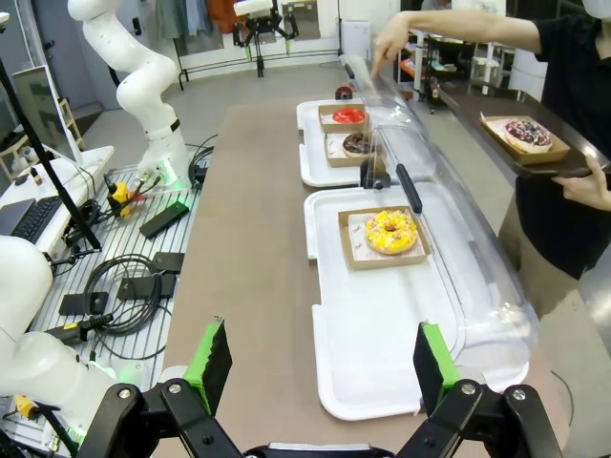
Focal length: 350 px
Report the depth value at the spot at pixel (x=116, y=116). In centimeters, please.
353.8 centimeters
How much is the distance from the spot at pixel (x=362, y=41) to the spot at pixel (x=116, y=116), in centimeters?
308.8 centimeters
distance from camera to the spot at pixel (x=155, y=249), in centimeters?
88.3 centimeters
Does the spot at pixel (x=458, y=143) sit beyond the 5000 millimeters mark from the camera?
no
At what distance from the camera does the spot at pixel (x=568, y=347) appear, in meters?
1.244 meters
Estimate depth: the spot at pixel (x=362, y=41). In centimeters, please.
370.2 centimeters
